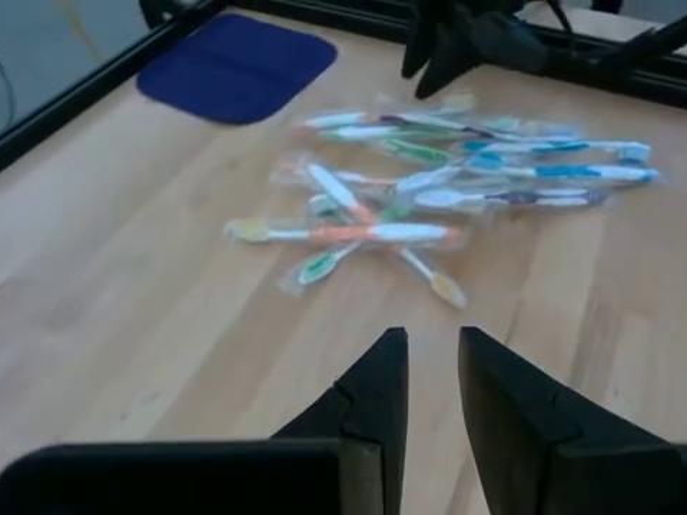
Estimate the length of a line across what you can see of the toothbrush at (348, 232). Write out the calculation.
Actual size ≈ 19.7 cm
Opposite edges: (225, 229), (461, 235)
Size in pixels = √((461 - 225)² + (235 - 229)²) = 236 px
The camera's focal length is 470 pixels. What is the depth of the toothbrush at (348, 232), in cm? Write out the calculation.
Depth = focal length × actual size / size in pixels = 470 × 19.7 / 236 = 39.2 cm
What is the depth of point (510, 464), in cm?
7.3
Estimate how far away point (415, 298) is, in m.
0.348
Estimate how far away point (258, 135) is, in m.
0.464
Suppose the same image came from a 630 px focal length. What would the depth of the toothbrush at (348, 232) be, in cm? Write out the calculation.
Depth = focal length × actual size / size in pixels = 630 × 19.7 / 236 = 52.6 cm
